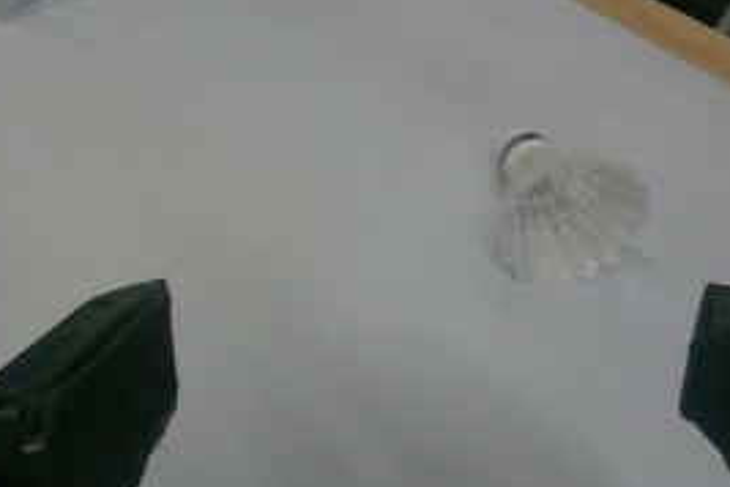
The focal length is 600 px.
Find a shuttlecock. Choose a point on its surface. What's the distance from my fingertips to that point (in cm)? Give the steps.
Where the fingertips would meet: at (415, 313), depth ≈ 11.2 cm
Shuttlecock: at (564, 209), depth ≈ 28.5 cm
Forward = object depth - fingertip depth = 28.5 - 11.2 = 17.3 cm
Right of the fingertips ≈ 8.5 cm
Down from the fingertips ≈ -4.0 cm
Distance = sqrt(forward^2 + right^2 + down^2) = sqrt(17.3^2 + 8.5^2 + (-4.0)^2) = 19.7 cm
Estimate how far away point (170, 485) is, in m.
0.201
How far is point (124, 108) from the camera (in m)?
0.303
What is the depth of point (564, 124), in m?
0.336
